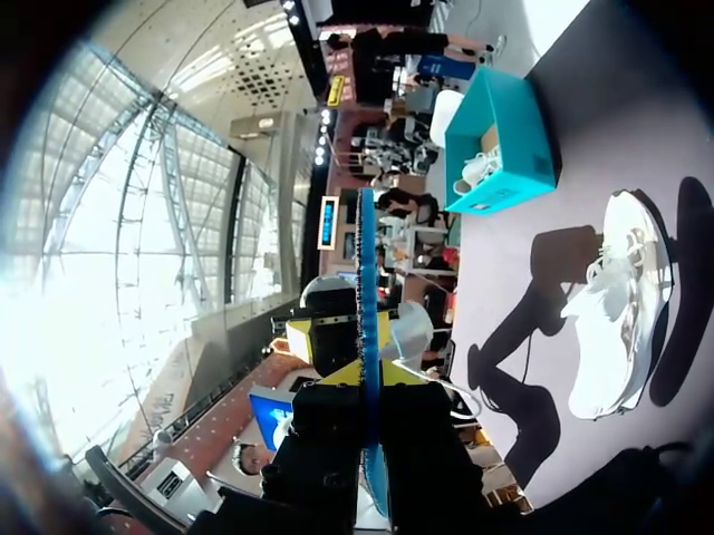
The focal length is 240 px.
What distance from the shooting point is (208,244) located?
433.0 cm

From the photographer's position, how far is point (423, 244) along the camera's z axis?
2.882 m

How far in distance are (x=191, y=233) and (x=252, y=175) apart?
8.084ft

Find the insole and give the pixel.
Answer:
(366,256)

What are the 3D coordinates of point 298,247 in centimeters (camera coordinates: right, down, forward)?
(-225.9, -79.0, 687.4)

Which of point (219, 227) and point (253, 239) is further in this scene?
point (253, 239)

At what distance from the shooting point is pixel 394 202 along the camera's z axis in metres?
2.928

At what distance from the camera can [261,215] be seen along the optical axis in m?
5.698

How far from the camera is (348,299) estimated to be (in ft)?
0.867

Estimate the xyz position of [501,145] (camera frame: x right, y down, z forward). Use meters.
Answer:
(0.237, -0.237, 0.339)

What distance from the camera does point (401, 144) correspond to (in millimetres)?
3888

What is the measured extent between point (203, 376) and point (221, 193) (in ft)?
13.870

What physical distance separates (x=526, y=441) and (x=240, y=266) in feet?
20.506

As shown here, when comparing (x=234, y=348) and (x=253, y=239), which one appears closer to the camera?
(x=234, y=348)

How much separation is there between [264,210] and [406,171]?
12.467 ft

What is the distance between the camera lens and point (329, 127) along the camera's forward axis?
229.89 inches

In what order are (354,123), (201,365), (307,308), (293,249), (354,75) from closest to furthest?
1. (307,308)
2. (201,365)
3. (354,75)
4. (354,123)
5. (293,249)

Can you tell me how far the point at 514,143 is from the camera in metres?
0.337
